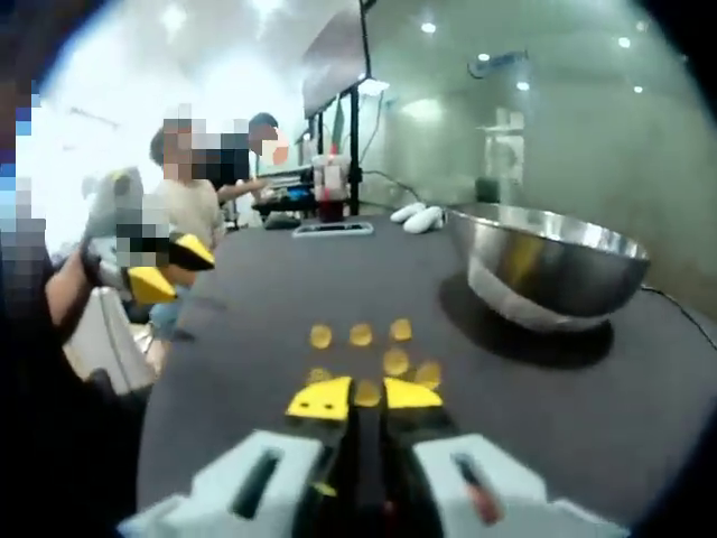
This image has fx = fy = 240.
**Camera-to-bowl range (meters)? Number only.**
0.098

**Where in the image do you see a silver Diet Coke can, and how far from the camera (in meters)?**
not in frame

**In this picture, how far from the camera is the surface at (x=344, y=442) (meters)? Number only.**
0.060

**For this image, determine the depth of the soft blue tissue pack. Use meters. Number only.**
soft blue tissue pack not visible

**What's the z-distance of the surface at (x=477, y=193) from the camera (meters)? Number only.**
0.688

